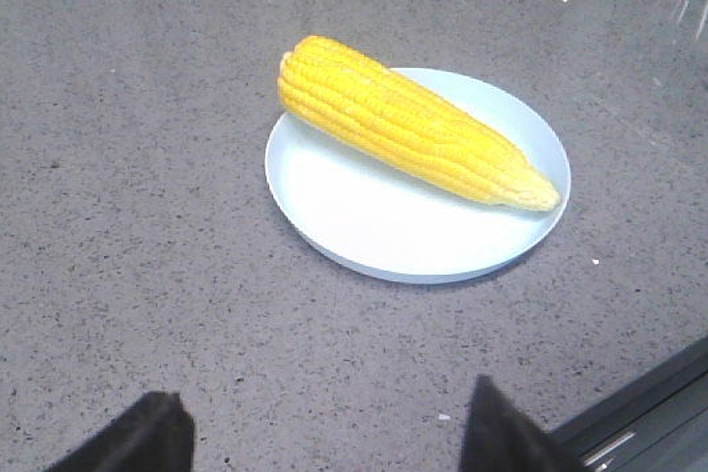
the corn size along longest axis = 18cm
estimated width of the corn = 5cm
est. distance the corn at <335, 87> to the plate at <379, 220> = 8cm
